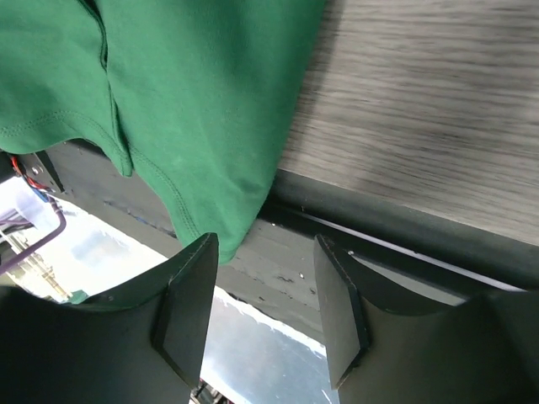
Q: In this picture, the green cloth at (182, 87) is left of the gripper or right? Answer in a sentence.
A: That's left.
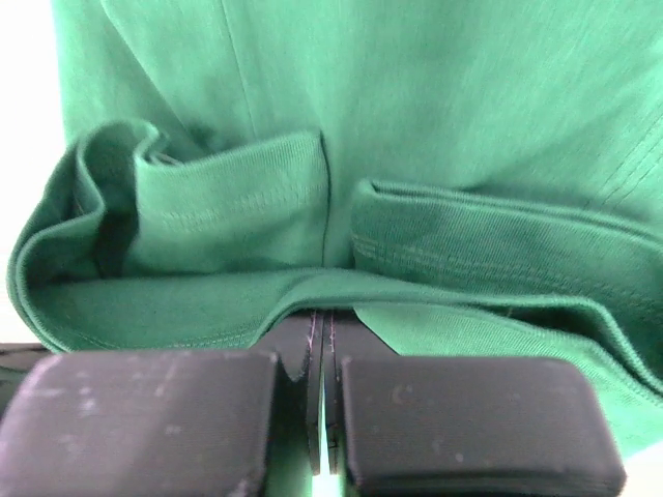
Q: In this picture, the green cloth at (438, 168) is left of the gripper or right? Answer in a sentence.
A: That's right.
